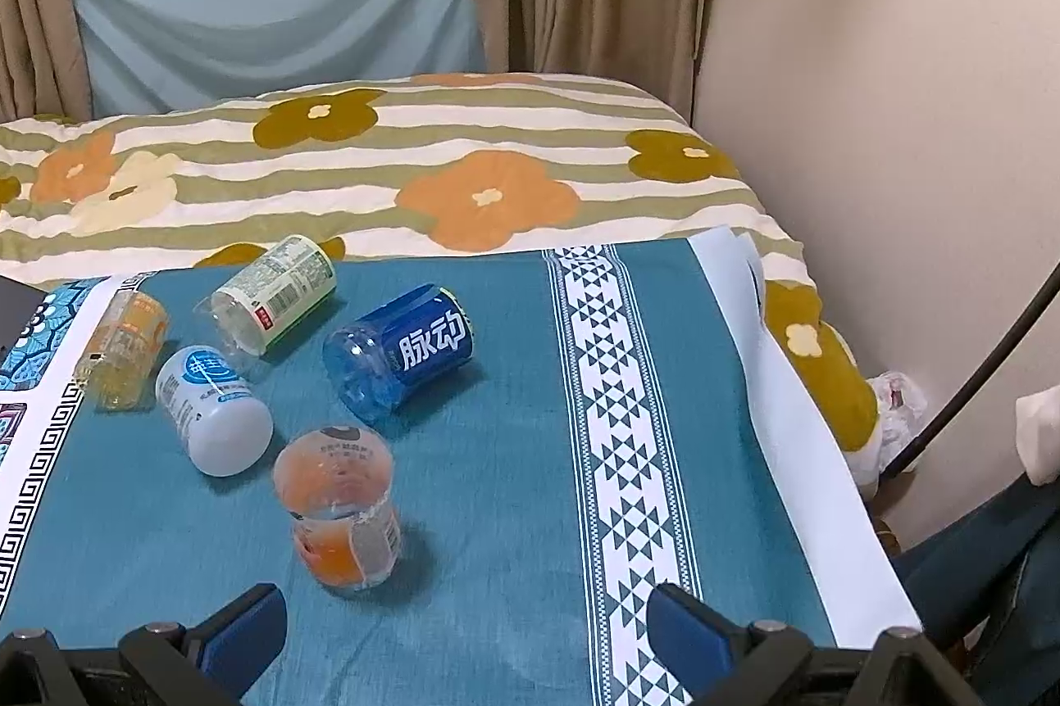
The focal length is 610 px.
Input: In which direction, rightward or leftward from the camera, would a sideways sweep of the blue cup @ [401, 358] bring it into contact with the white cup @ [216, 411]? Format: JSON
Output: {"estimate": "leftward"}
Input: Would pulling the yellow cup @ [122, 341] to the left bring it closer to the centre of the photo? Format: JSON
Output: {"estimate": "no"}
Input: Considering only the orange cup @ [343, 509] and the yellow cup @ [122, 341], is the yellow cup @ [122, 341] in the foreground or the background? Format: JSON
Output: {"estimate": "the background"}
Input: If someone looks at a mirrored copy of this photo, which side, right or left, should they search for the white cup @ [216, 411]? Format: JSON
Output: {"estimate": "right"}
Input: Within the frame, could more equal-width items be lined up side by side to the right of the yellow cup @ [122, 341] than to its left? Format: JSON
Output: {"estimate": "yes"}
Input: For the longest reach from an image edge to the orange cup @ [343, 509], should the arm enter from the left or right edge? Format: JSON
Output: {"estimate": "right"}
